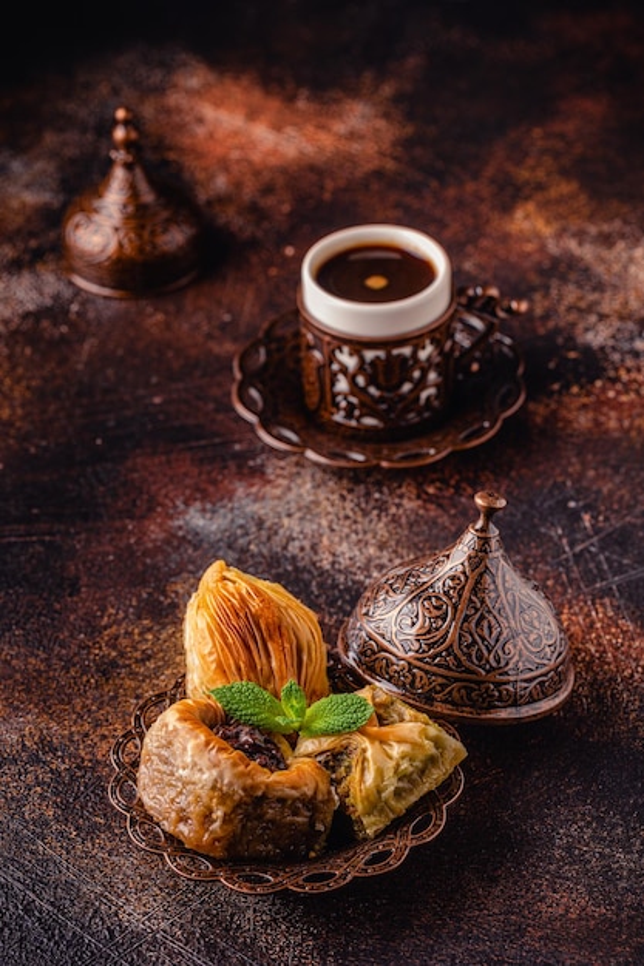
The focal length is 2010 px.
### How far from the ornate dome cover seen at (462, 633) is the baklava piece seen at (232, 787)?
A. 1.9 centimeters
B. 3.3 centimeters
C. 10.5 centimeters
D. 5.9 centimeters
C.

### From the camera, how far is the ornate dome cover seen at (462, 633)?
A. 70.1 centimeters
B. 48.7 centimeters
A.

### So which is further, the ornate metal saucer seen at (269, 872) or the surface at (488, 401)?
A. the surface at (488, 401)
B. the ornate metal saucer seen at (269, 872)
A.

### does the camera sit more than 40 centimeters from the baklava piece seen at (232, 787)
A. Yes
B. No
A.

